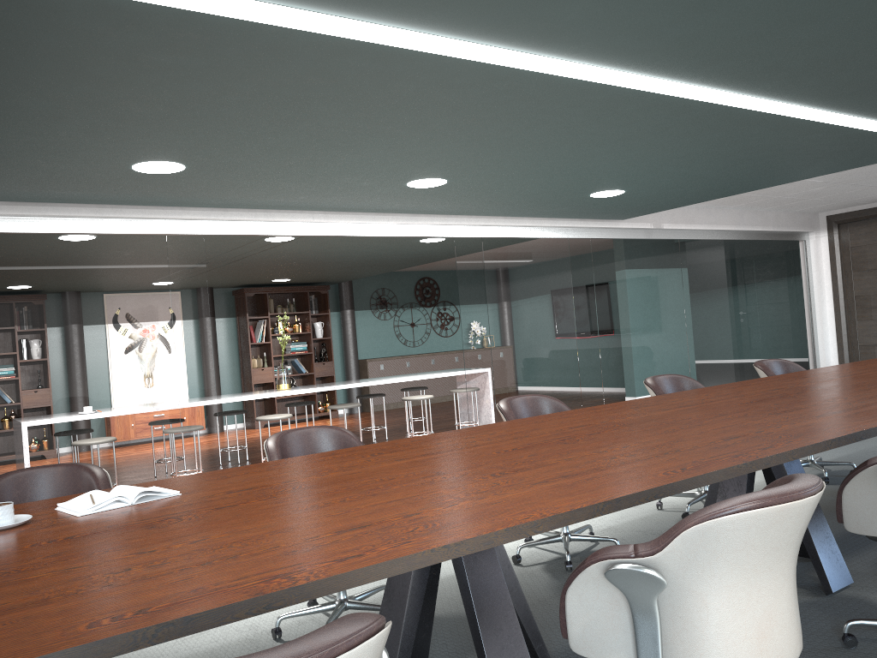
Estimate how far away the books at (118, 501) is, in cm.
213.5
